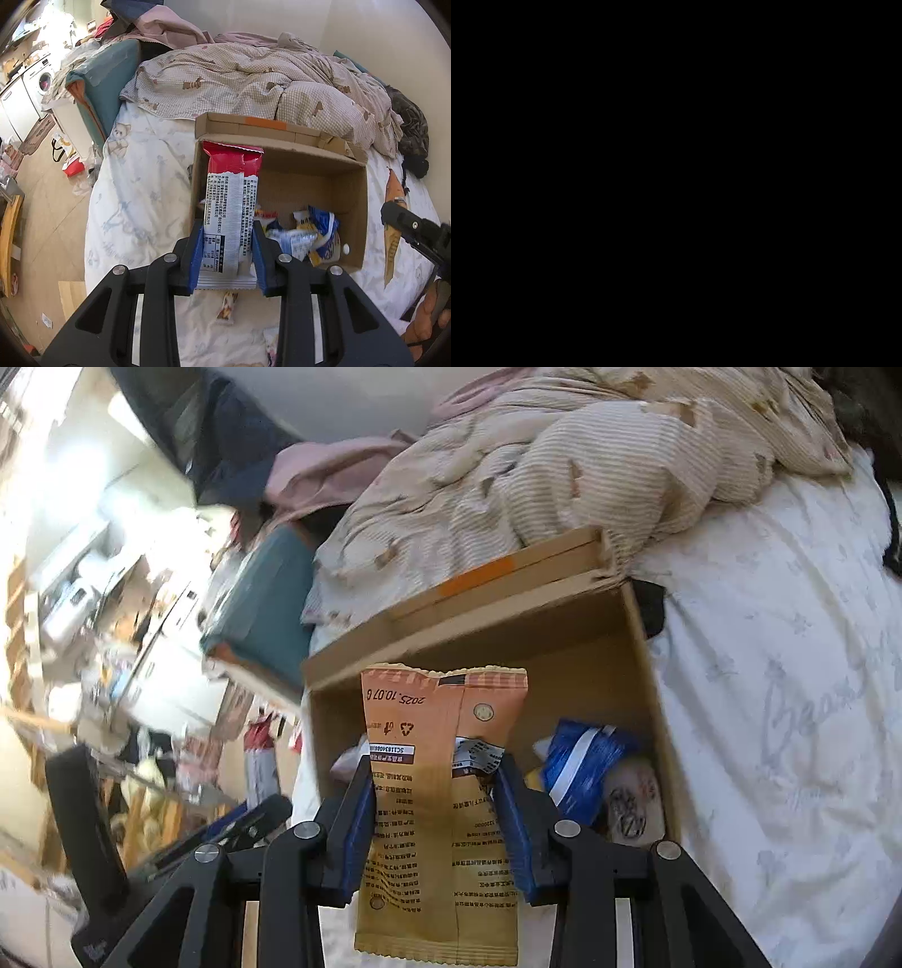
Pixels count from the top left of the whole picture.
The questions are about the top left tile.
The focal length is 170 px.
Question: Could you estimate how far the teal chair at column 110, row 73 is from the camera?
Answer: ~35.0cm

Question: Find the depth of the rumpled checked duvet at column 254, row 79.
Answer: ~49.6cm

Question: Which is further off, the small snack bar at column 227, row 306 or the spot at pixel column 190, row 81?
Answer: the spot at pixel column 190, row 81

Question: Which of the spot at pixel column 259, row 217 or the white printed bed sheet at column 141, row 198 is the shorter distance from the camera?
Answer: the spot at pixel column 259, row 217

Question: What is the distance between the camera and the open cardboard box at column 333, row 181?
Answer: ~32.0cm

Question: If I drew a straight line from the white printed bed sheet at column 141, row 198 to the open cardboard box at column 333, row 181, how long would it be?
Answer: ~39.9cm

